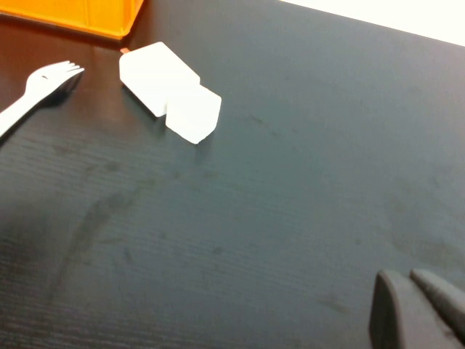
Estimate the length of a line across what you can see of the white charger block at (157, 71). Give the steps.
Real span: about 4.7 cm
Endpoints: (135, 94), (175, 55)
Span in the image = sqrt((175 - 135)^2 + (94 - 55)^2) = 56 px
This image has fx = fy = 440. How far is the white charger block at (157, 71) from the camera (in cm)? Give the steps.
Depth = focal length * real span / span in the image = 440 * 4.7 / 56 = 36.9 cm
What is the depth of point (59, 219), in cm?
29.0
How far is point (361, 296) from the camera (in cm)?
30.0
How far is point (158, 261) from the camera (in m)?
0.286
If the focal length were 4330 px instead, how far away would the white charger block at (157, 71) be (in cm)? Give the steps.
Depth = focal length * real span / span in the image = 4330 * 4.7 / 56 = 363.4 cm
